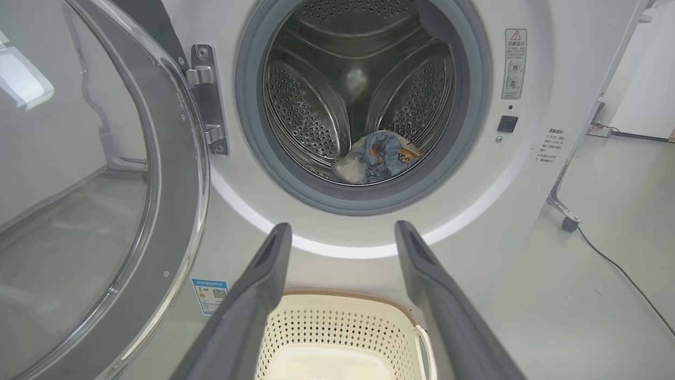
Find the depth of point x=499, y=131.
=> 34.8 cm
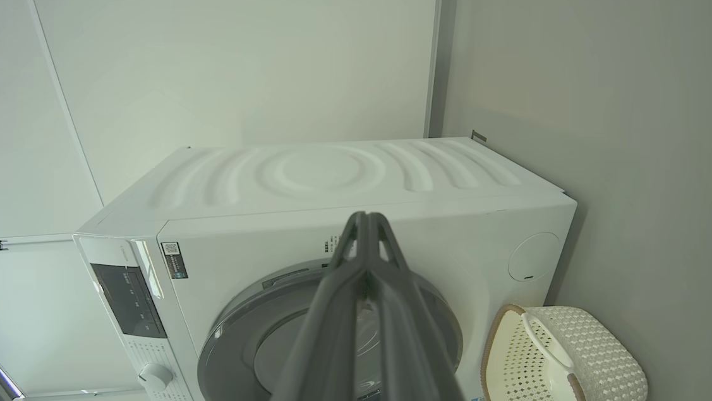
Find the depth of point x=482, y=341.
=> 61.4 cm
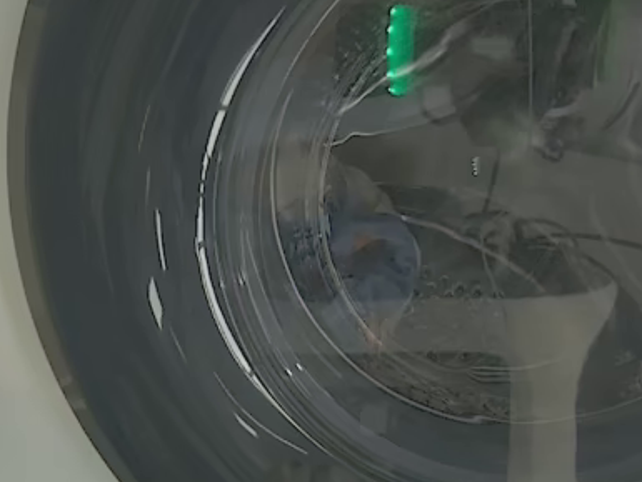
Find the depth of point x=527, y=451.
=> 43.4 cm
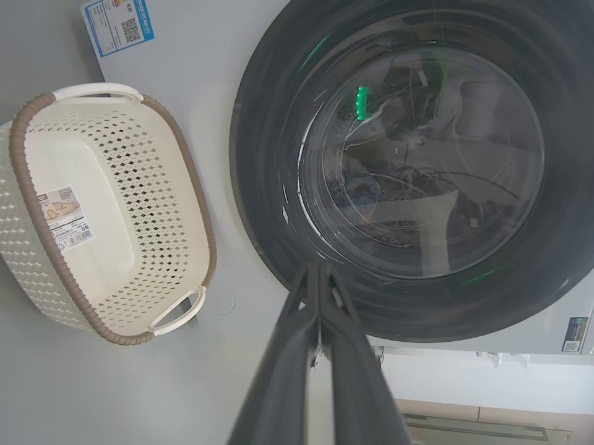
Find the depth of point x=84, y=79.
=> 43.1 cm
